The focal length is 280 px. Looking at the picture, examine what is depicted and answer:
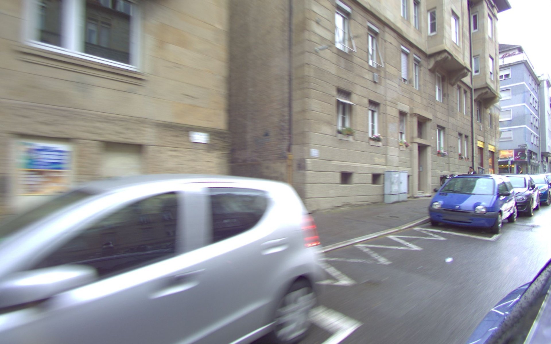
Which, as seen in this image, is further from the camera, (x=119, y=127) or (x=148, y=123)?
(x=148, y=123)

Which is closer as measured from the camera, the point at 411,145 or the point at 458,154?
the point at 411,145

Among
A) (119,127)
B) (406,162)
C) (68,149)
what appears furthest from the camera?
(406,162)

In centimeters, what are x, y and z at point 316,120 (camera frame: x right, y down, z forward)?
(147, -154, 939)

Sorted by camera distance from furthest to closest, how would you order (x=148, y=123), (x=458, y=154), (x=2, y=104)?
1. (x=458, y=154)
2. (x=148, y=123)
3. (x=2, y=104)

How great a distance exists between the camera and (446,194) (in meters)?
7.90

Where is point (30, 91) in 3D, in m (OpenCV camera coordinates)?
(-4.02, -1.24, 4.75)

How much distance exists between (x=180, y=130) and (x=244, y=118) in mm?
5674

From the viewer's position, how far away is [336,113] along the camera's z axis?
1018cm

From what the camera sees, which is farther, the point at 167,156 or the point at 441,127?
the point at 441,127

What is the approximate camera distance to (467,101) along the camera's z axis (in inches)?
825

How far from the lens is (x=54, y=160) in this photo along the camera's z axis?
16.2 ft

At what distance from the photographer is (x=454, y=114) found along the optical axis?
1828 cm

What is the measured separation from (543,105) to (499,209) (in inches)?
2177

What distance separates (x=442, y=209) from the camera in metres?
7.71

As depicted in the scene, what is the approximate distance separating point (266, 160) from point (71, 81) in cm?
657

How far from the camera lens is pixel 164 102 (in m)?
6.21

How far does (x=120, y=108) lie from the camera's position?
5.63 meters

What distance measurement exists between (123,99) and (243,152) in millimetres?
6420

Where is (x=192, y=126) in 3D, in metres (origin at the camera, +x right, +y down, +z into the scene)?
(-1.81, -0.92, 6.50)

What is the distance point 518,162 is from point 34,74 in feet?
162

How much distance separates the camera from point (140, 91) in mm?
5865

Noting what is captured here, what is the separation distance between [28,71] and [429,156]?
53.6 ft
